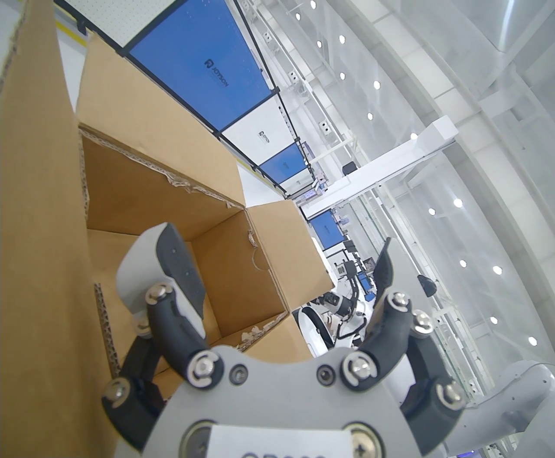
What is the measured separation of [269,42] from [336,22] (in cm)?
203.0

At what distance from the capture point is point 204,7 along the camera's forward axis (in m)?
1.576

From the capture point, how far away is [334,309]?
0.528 m

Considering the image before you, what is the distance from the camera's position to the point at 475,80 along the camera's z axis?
12.328ft

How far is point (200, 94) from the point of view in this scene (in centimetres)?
232.2

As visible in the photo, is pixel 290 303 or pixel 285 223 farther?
pixel 285 223

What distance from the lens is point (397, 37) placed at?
14.202 ft

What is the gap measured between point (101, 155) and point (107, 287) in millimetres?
177

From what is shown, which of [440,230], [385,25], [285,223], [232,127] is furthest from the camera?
[440,230]

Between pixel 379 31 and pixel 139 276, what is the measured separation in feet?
22.032

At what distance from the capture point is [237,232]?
444 mm

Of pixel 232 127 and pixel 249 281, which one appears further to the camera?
pixel 232 127

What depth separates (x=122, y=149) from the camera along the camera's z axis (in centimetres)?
21.0

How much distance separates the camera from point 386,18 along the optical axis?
172.92 inches

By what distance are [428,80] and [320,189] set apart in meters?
3.412

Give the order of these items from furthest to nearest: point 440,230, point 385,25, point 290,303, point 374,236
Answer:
point 374,236 > point 440,230 > point 385,25 > point 290,303

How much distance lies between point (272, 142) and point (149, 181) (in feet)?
12.097

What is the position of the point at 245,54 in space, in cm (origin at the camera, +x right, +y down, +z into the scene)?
(-39.6, -180.6, 206.3)

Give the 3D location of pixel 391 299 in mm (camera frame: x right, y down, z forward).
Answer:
(42, 27, 79)

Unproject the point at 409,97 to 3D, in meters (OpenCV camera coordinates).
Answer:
(2.911, -3.047, 4.607)

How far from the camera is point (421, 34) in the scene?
4165mm

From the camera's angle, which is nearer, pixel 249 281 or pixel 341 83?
pixel 249 281

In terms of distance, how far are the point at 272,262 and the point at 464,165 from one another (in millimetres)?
5771
